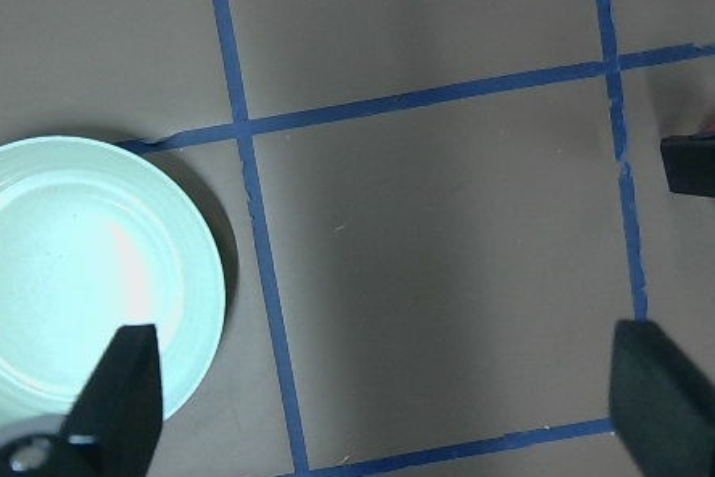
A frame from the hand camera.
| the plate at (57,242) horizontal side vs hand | Left. |
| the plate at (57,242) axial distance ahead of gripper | 0.29 m. |
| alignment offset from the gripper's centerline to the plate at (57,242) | 0.18 m to the left, then 0.07 m down. |
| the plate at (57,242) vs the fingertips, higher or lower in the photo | Higher. |
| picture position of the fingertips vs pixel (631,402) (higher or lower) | Higher. |
